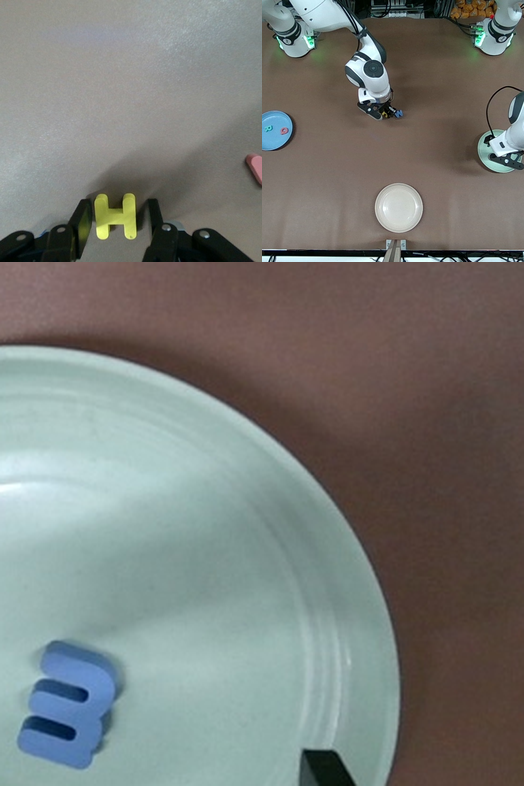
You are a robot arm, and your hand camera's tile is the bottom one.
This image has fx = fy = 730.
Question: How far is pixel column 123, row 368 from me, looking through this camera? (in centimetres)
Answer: 17.2 cm

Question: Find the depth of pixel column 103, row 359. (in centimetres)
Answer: 17.2 cm

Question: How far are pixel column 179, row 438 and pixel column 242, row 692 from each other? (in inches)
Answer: 3.2 in

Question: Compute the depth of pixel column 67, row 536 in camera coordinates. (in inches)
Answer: 8.2 in

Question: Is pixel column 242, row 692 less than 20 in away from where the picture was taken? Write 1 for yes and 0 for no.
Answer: 1

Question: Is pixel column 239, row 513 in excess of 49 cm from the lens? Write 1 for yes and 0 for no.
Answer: 0

